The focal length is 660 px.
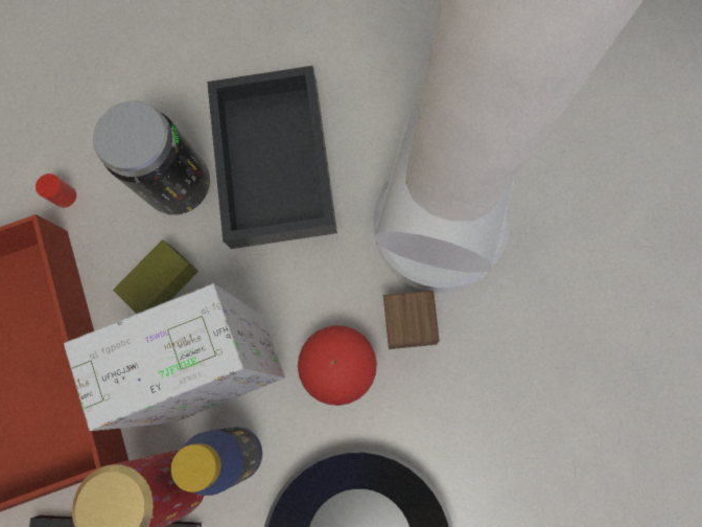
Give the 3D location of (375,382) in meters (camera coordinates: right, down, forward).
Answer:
(0.021, 0.101, 0.563)

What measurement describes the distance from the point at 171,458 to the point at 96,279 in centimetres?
18.4

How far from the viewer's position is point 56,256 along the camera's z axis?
1.858ft

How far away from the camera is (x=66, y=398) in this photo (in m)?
0.574

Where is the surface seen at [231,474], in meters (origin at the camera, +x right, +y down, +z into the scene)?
(-0.084, 0.148, 0.466)

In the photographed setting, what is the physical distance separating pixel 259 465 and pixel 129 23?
437 millimetres

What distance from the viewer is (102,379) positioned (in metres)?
0.415

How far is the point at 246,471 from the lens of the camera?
501mm

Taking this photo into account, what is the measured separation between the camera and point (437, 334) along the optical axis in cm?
52.7

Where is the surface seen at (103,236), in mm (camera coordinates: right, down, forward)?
(-225, -24, 605)

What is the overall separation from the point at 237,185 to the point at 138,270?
0.379ft

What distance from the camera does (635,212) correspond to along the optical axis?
57.8cm

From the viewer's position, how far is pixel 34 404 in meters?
0.575

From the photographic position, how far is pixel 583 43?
0.213 meters

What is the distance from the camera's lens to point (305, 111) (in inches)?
24.20

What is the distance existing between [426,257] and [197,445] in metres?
0.208

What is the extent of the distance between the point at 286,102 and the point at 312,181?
3.20 inches

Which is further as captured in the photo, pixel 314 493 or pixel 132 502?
pixel 314 493

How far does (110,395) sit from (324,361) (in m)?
0.162
